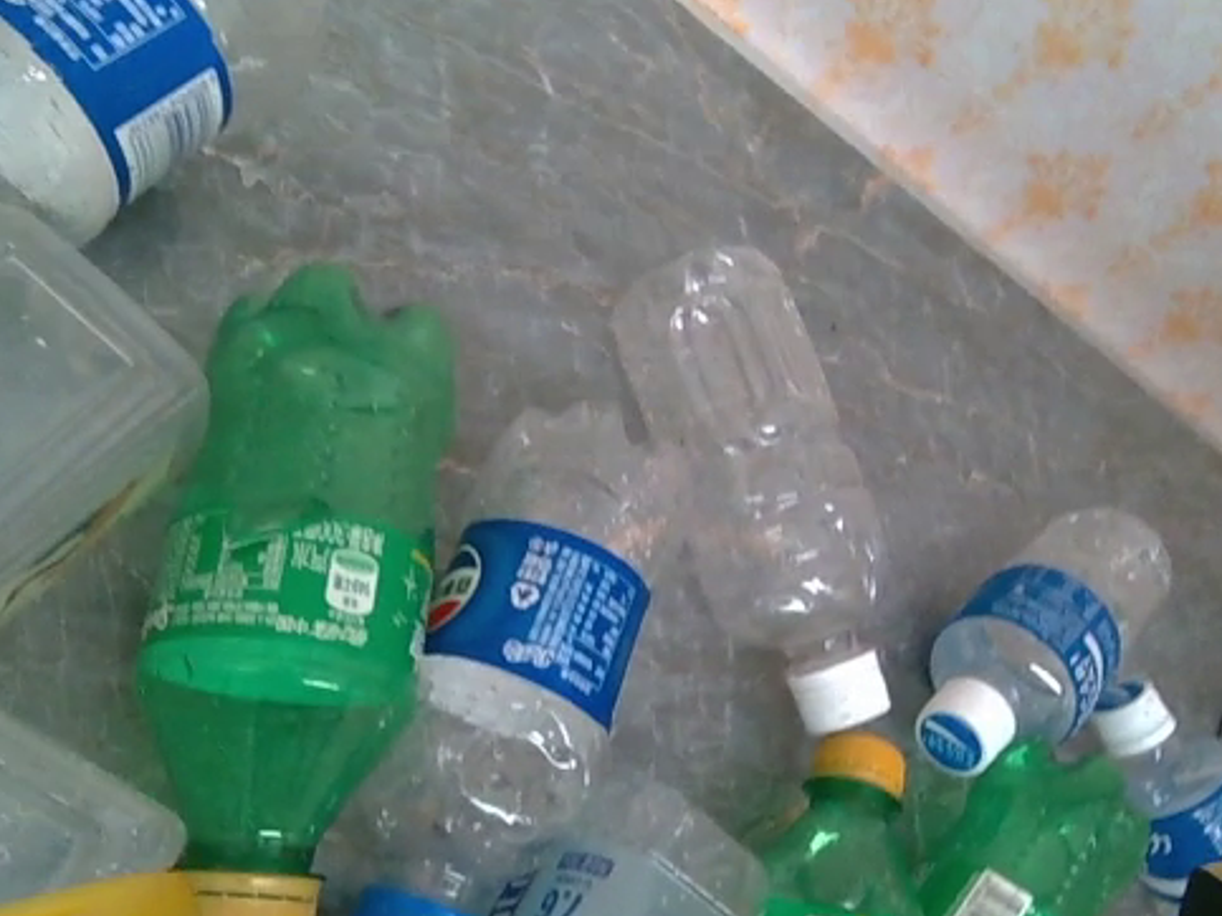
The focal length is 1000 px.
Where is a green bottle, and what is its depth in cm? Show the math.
Location: (287, 611)
Endpoints: (154, 594), (422, 636)
Size in the image = √((422 − 154)² + (636 − 594)²) = 271 px
True size ≈ 5.7 cm
Distance from the camera = focal length × true size ÷ size in the image = 1000 × 5.7 ÷ 271 = 21.0 cm
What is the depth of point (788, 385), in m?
0.323
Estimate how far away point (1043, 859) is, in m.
0.331
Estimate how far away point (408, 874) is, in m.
0.235
